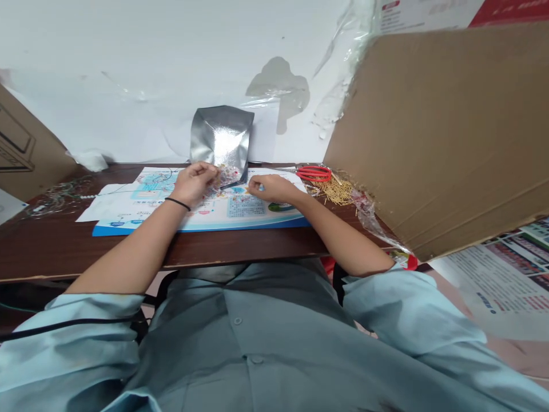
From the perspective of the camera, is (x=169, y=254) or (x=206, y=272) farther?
(x=206, y=272)

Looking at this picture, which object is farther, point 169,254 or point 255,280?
point 255,280

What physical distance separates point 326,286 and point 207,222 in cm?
32.1

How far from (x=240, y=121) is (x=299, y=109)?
5.91 inches

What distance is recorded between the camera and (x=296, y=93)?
420 millimetres

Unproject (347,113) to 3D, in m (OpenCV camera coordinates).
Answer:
(0.175, -0.297, 0.443)

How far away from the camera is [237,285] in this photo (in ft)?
1.270

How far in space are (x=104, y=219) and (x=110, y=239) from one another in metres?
0.054

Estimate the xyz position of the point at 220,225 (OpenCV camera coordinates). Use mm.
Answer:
(-105, 50, 354)

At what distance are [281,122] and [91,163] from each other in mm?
499

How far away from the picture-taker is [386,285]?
0.230m

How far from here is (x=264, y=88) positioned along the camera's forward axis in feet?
1.330

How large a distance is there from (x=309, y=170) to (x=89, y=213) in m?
0.525

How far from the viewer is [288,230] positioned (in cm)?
37.6

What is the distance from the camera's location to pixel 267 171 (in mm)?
535

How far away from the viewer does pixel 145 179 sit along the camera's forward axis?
45.4 cm

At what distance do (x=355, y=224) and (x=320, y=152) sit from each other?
329mm

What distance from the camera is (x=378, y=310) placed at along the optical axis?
0.733ft

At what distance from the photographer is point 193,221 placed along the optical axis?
35.9 centimetres

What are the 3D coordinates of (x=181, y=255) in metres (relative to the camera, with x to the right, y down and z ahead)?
(-0.154, 0.110, 0.302)
